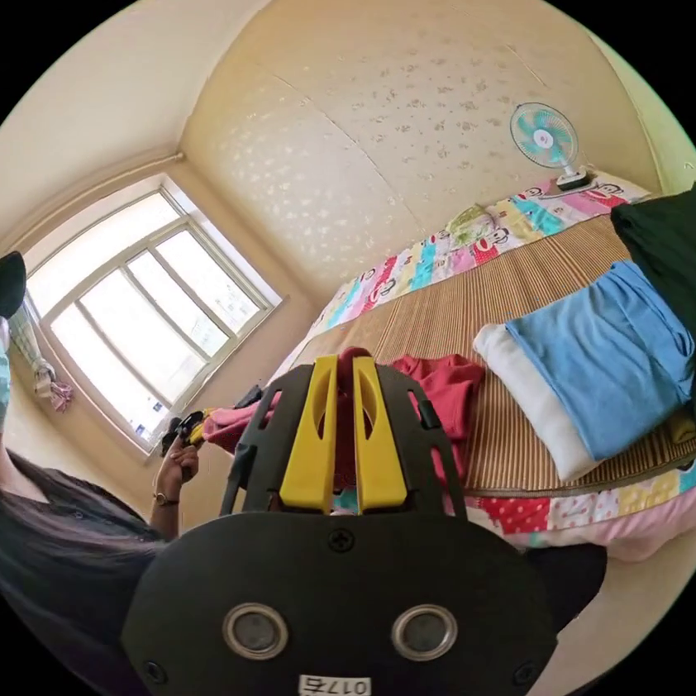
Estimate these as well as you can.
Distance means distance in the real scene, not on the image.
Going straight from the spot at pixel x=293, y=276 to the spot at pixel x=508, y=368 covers 1.97 metres.
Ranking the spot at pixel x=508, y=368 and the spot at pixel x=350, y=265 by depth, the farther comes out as the spot at pixel x=350, y=265.
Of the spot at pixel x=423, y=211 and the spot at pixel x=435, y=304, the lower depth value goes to the spot at pixel x=435, y=304.
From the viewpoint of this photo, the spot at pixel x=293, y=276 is 2.01 metres away.
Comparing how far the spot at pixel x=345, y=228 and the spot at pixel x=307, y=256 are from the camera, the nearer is the spot at pixel x=345, y=228.
